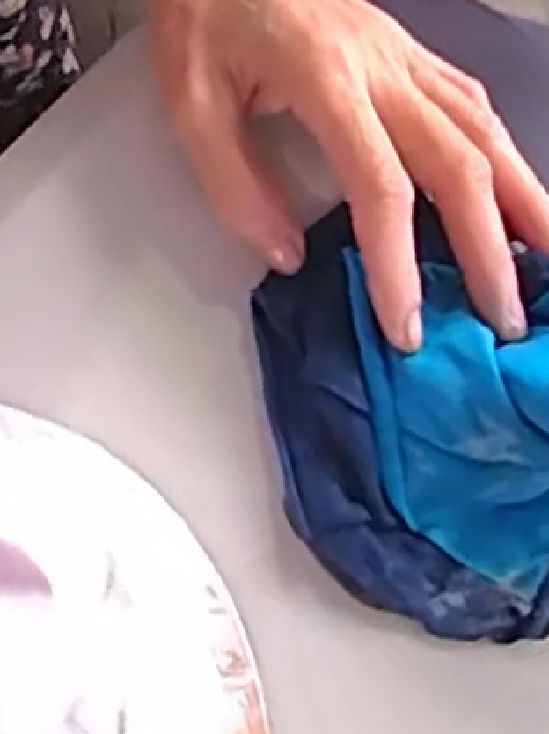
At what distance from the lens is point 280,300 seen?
321 millimetres

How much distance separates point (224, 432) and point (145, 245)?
0.199 feet

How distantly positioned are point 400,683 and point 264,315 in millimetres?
104

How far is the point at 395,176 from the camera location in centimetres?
29.4

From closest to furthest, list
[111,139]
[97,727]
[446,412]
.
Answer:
[97,727] < [446,412] < [111,139]

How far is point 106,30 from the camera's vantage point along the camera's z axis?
1.141 meters

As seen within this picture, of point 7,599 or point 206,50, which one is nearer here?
point 7,599

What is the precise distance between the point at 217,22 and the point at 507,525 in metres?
0.159

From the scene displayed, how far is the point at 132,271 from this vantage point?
332 millimetres

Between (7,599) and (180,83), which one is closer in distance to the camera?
(7,599)

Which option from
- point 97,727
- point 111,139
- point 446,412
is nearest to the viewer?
point 97,727

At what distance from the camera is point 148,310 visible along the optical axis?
12.98 inches

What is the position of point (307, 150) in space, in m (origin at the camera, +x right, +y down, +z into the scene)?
(0.010, -0.066, 0.337)

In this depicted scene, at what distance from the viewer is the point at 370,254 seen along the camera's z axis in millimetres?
298

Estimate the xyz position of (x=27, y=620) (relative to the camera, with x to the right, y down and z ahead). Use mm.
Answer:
(-49, 49, 223)

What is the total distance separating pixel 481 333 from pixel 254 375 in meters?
0.065

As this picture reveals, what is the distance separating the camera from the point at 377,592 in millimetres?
306

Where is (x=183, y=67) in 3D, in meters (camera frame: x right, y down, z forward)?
(-0.026, -0.086, 0.314)

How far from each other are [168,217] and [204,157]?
2.5cm

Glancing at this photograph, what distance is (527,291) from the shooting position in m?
0.313

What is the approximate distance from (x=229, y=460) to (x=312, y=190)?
0.282ft

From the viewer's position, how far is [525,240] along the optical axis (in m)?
0.312
